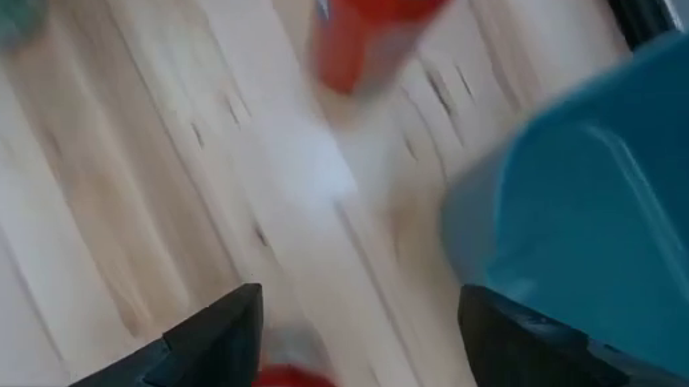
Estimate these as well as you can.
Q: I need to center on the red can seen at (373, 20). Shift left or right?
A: Right, I think.
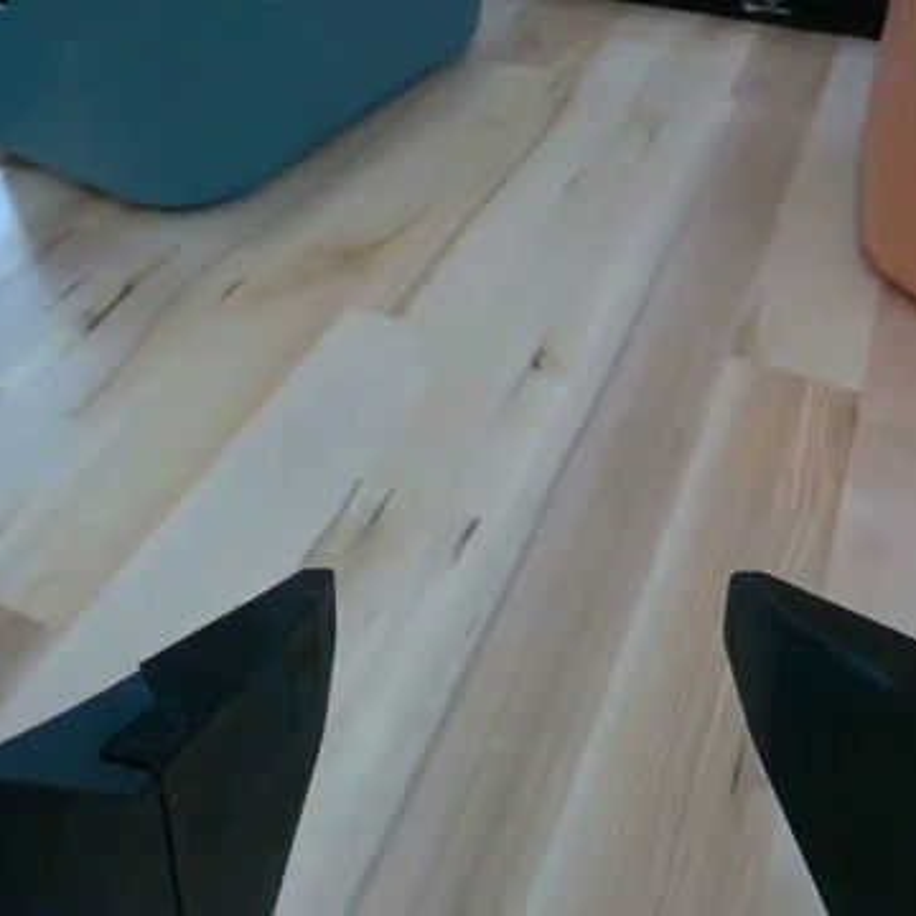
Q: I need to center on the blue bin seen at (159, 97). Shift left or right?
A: Left, I think.
